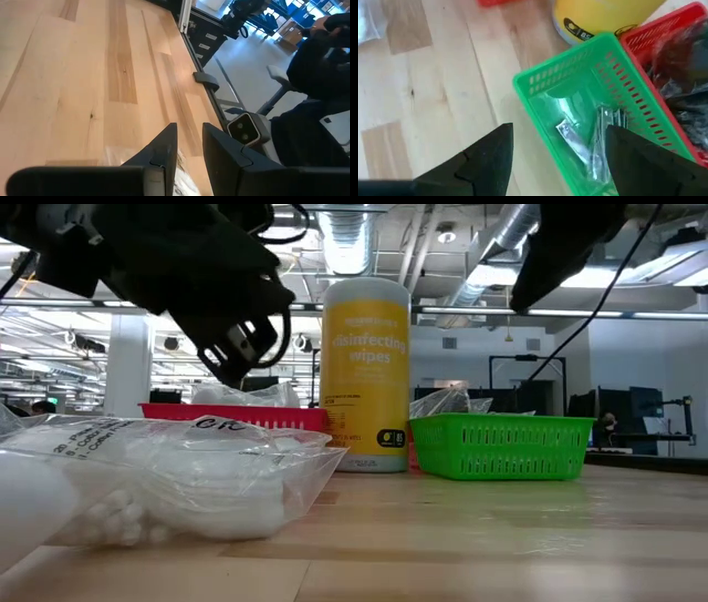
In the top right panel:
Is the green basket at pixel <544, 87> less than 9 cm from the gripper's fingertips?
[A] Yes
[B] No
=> B
